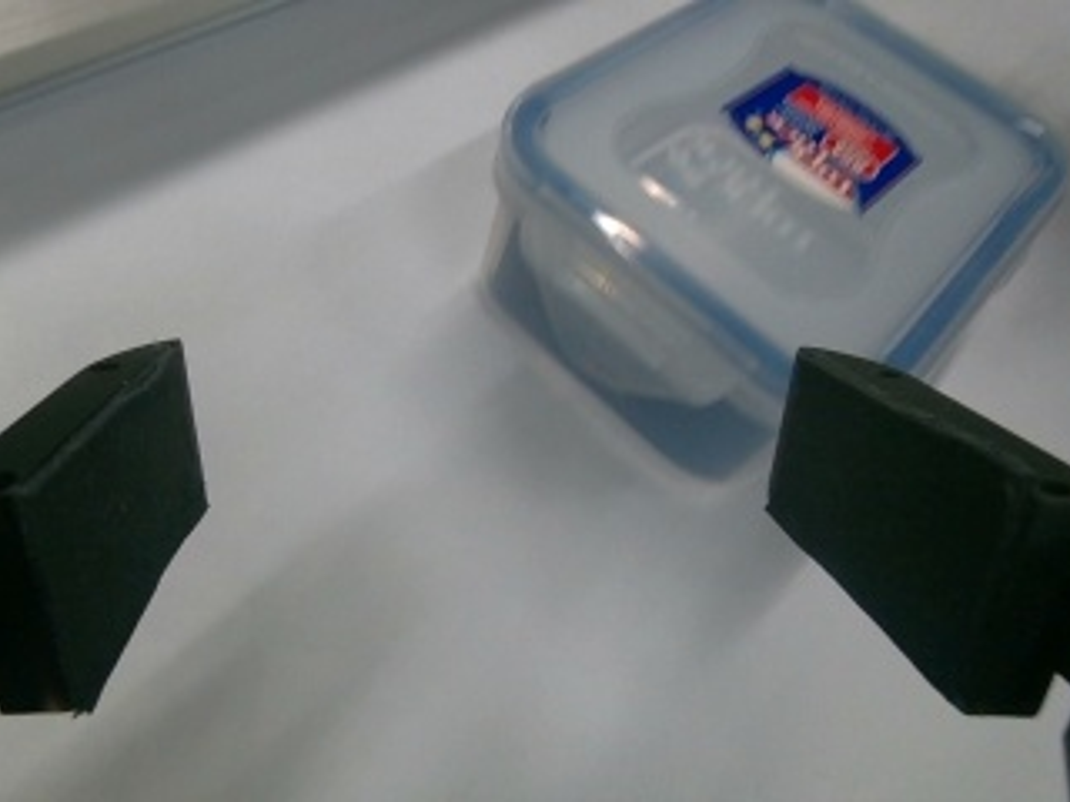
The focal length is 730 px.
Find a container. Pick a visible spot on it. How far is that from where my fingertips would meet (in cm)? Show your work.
Where the fingertips would meet: at (503, 414), depth ≈ 11.2 cm
Container: at (780, 192), depth ≈ 14.5 cm
Forward = object depth − fingertip depth = 14.5 − 11.2 = 3.3 cm
Right of the fingertips ≈ 5.9 cm
Down from the fingertips ≈ -4.4 cm
Distance = √(forward² + right² + down²) = √(3.3² + 5.9² + (-4.4)²) = 8.1 cm
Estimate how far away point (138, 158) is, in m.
0.189
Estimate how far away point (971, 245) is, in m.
0.149
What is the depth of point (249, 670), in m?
0.131
